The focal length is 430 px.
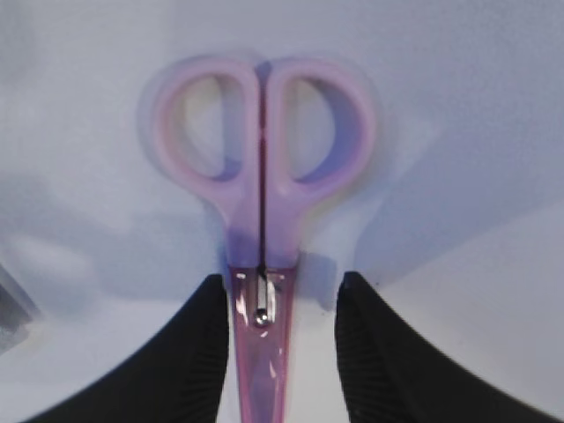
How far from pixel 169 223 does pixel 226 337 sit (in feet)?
0.112

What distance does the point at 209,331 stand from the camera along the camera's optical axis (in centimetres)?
9.2

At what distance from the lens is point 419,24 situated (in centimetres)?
9.7

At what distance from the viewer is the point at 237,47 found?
100 millimetres

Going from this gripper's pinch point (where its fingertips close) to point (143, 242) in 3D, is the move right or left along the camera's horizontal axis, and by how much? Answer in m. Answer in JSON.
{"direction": "left", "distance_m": 0.038}

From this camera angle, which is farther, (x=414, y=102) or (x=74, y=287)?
(x=74, y=287)

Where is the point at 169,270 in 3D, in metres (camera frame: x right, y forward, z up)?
(-0.033, 0.125, -0.022)

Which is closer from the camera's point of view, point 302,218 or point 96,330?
point 302,218

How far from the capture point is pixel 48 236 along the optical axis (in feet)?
0.396

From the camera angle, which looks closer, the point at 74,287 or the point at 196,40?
the point at 196,40

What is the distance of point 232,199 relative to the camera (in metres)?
0.111

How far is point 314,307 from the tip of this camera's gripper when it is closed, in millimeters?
15

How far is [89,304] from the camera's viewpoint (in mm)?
130

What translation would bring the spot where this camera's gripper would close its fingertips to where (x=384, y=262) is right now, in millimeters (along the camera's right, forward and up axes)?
(30, 1, 7)

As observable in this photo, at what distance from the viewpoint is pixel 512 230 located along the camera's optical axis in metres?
0.117

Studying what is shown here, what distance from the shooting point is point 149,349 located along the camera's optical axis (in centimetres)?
8.0

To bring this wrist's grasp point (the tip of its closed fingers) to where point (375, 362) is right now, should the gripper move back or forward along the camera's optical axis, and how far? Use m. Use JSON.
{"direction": "back", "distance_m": 0.041}

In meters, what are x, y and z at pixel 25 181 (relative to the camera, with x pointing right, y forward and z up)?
(-0.068, 0.114, 0.003)

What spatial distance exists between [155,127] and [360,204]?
0.184 feet

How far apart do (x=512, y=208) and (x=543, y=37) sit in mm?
43

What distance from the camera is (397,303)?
0.419ft

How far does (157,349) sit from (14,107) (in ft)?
0.231

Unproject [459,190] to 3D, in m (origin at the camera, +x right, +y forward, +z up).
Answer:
(0.046, 0.113, 0.001)

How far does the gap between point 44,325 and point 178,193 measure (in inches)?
2.49
